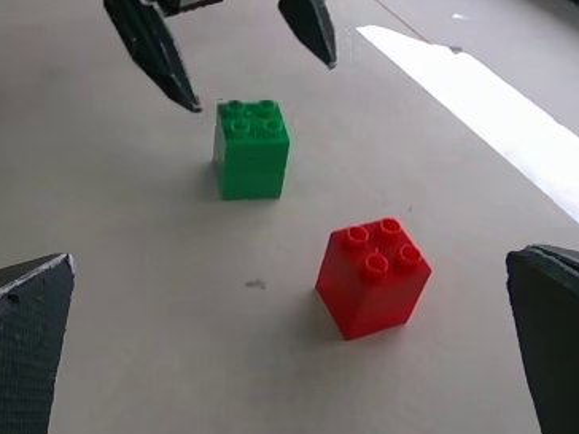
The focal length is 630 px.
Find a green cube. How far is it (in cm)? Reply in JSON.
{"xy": [253, 142], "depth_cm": 27.5}
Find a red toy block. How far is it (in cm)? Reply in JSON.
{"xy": [373, 274], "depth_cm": 22.5}
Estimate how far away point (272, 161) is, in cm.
28.2
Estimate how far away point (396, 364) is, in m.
0.242
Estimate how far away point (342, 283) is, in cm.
24.0
